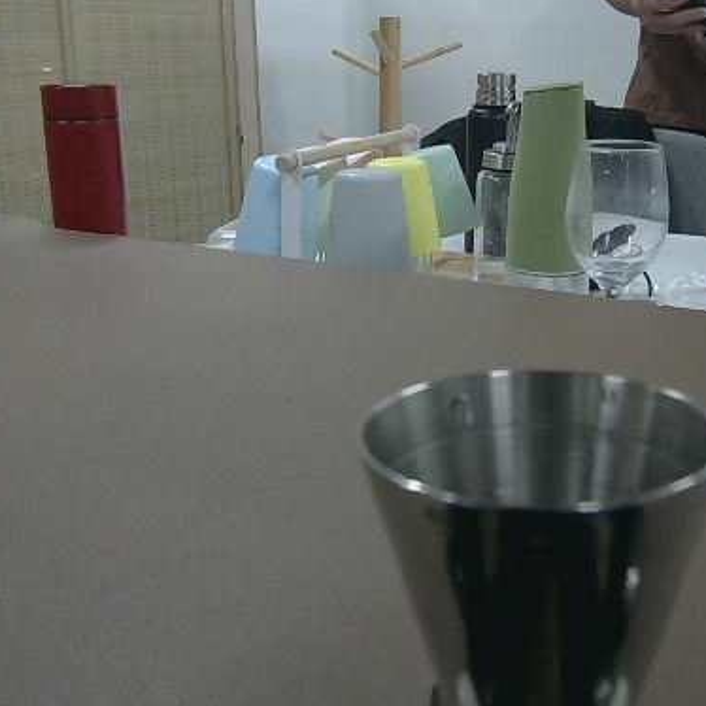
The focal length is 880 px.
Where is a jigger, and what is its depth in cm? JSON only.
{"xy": [552, 595], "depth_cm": 14.0}
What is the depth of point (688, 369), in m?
0.463
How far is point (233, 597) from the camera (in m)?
0.274
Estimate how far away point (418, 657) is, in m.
0.247
